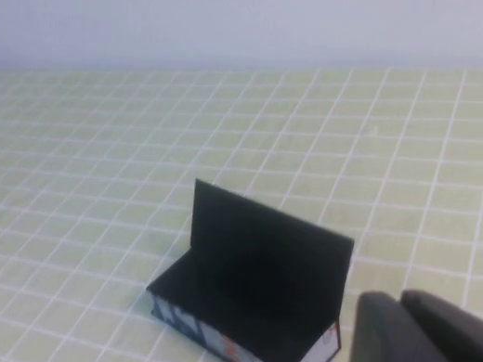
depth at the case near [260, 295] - 48 cm.
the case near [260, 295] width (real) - 16 cm.
